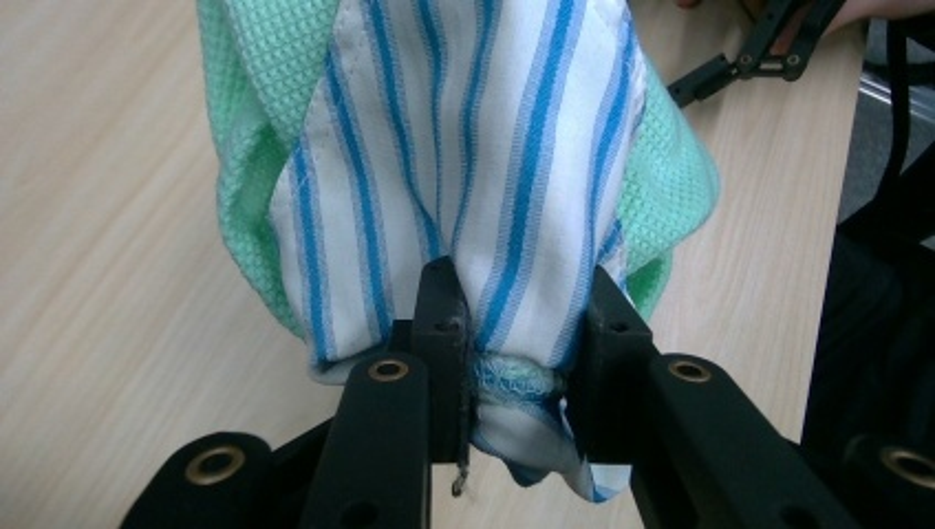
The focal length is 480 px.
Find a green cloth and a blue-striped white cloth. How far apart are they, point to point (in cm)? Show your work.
Green cloth: at (263, 36), depth ≈ 9.3 cm
Blue-striped white cloth: at (459, 159), depth ≈ 8.3 cm
Difference in the image plane ≈ 4.7 cm
Depth difference = 9.3 - 8.3 = 1.0 cm
Distance = √(difference in the image plane² + depth difference²) = √(4.7² + 1.0²) = 4.8 cm
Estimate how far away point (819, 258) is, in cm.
28.1
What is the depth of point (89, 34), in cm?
27.1
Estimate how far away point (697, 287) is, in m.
0.267
